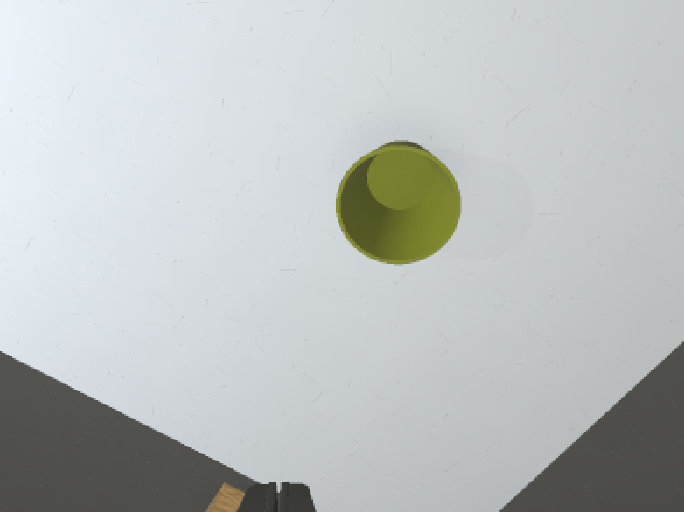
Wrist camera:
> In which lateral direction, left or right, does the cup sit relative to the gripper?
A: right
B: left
A
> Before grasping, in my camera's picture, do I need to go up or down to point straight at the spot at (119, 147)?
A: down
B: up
B
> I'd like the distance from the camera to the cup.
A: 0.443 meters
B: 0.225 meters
A
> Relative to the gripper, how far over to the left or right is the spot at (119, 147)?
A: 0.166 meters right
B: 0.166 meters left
B
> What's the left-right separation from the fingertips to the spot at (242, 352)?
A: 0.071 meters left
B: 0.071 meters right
A
